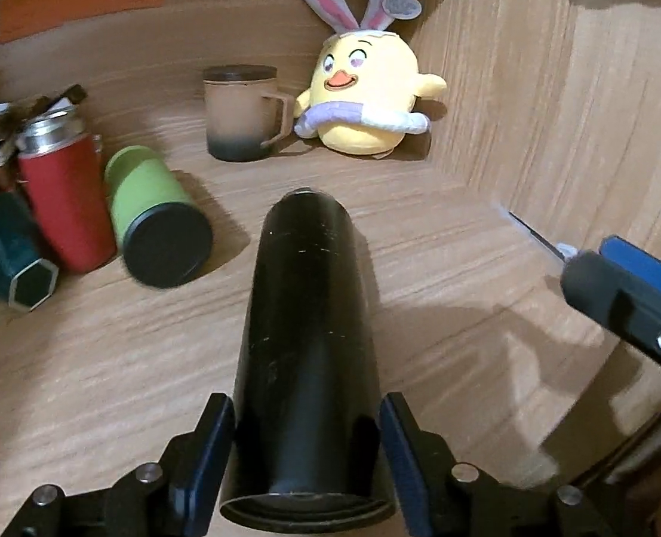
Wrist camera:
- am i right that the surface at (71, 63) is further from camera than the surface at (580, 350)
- yes
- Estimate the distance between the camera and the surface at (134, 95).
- The surface at (134, 95) sits about 0.376 m away.
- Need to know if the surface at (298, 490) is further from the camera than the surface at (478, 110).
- no
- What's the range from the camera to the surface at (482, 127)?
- Maybe 0.406 m.
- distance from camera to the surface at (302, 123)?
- 0.441 m from the camera.
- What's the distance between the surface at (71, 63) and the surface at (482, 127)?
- Around 0.500 m, point to point.
